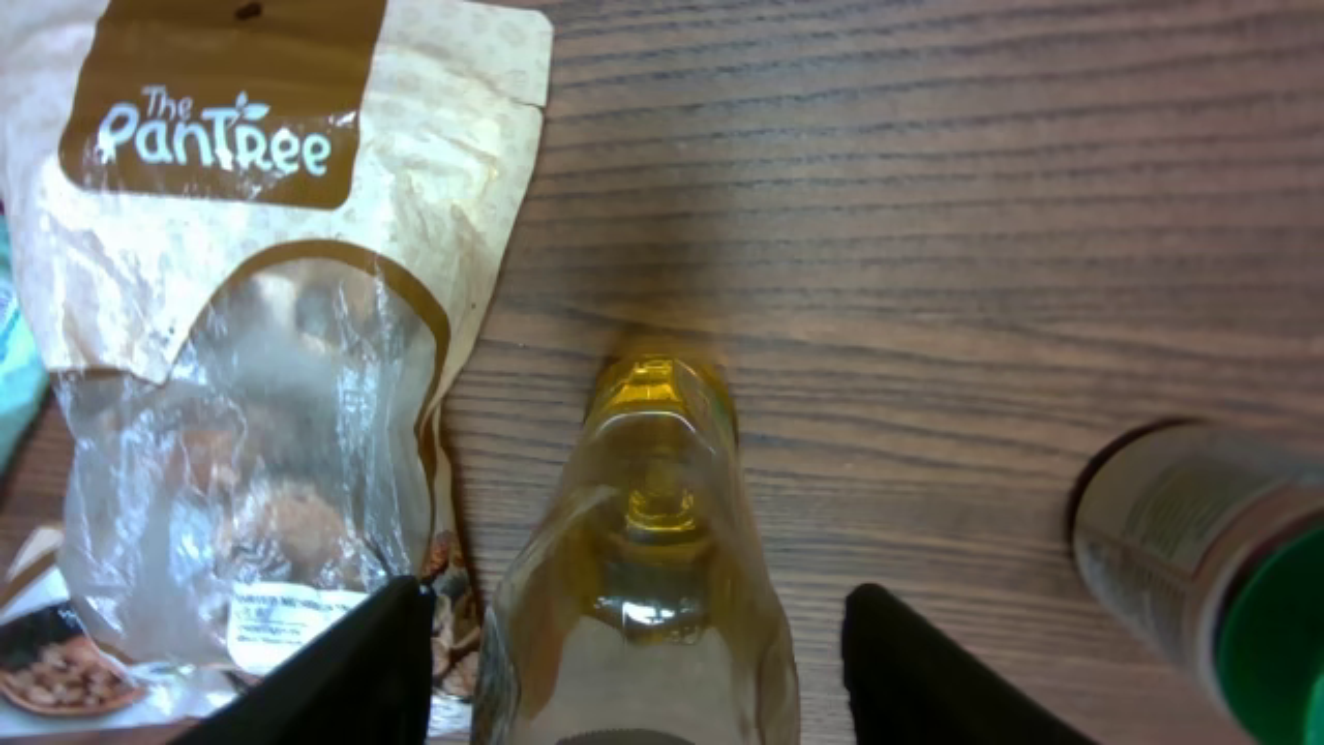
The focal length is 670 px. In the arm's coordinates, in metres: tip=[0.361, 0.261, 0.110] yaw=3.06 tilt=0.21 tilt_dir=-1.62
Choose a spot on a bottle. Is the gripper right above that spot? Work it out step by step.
Bottle: at (1196, 530)
Where the gripper would land: (660, 403)
Error right in the picture ~ 0.131 m
Error up in the picture ~ -0.018 m
Picture right, in the arm's axes = (cos(yaw), sin(yaw)) = (cos(3.06), sin(3.06)) = (-0.997, 0.082)
Picture up, in the arm's axes = (-sin(yaw), cos(yaw)) = (-0.082, -0.997)
Move = error right * picture right + error up * picture up = 0.131 * (-0.997, 0.082) + (-0.018) * (-0.082, -0.997) = (-0.129, 0.029) m
Target = tip + move = (0.361, 0.261) + (-0.129, 0.029) = (0.232, 0.290) m
Length of the move = sqrt((-0.129)**2 + 0.029**2) = 0.132 m
Lined up (within 0.02 m)? 0.132 >= 0.02, so no
